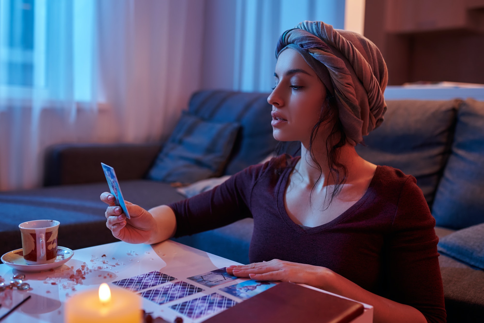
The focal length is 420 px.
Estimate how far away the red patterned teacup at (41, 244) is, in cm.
83.8
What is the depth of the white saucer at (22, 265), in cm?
84.8
